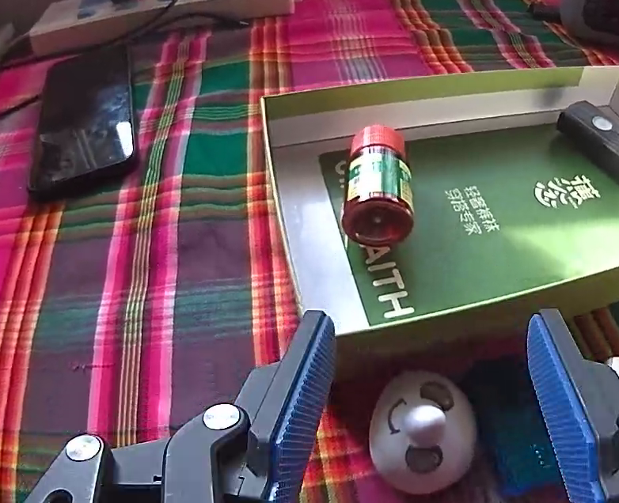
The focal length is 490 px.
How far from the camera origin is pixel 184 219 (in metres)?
0.240

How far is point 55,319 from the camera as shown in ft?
0.693

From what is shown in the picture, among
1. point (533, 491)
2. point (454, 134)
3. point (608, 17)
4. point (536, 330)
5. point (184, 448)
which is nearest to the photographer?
point (184, 448)

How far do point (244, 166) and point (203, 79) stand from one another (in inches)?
4.01

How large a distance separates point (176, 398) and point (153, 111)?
198 mm

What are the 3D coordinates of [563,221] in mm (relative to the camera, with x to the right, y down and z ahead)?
(127, -14, 222)

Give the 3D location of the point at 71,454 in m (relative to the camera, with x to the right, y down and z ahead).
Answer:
(-0.045, 0.036, 0.075)

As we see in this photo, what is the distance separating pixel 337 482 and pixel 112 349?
109mm

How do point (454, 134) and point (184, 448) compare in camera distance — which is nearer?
point (184, 448)

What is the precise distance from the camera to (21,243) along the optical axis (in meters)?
0.240

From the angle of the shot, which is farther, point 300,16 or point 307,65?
point 300,16

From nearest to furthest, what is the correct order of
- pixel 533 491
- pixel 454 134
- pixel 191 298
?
pixel 533 491 → pixel 191 298 → pixel 454 134

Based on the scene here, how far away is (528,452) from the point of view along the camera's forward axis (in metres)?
0.147

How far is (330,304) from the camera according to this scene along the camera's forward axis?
203 mm

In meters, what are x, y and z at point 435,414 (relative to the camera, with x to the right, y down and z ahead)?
(0.038, 0.053, 0.148)

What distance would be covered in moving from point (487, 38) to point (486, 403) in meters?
0.300

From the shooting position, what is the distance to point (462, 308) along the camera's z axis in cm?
15.7

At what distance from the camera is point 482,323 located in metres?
0.168

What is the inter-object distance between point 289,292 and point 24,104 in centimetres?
27.9

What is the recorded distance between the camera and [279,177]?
0.833ft

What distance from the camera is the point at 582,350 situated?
18.1 centimetres

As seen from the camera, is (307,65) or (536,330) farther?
(307,65)

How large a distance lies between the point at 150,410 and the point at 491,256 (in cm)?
16.3
